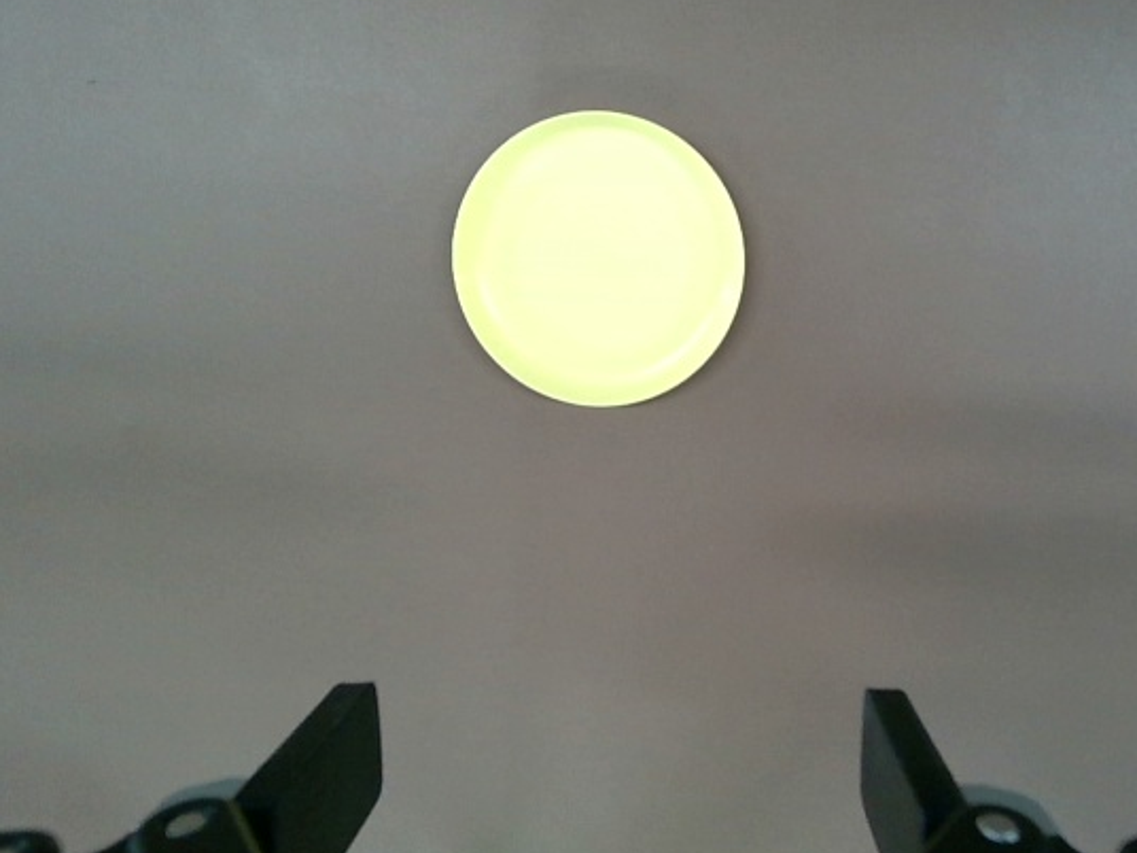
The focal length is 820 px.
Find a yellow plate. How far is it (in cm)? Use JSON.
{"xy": [597, 232], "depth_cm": 53.2}
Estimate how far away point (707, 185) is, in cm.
51.7
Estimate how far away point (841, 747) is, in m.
0.61
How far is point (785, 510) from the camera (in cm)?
57.0
